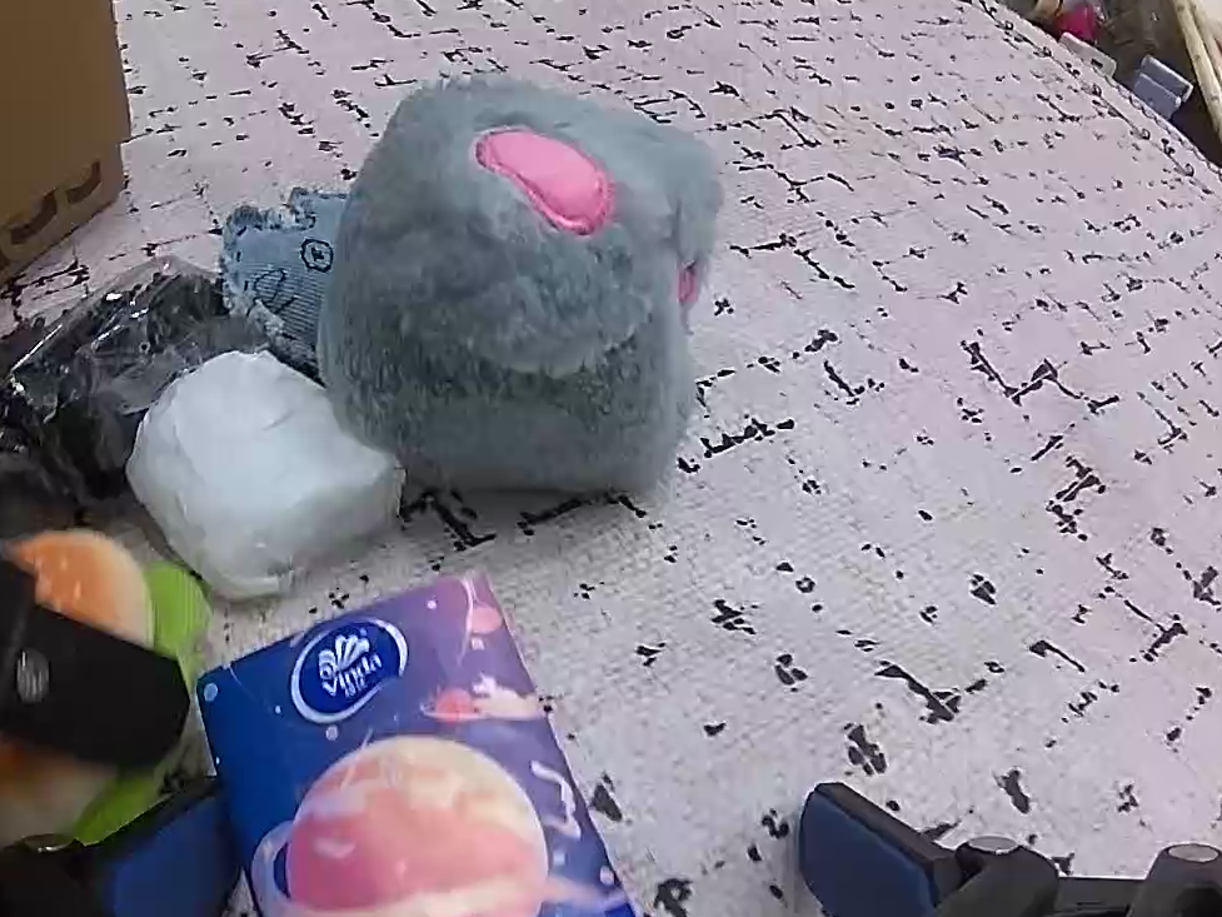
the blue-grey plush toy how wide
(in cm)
About 6.1 cm.

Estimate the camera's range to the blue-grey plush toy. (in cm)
About 13.1 cm.

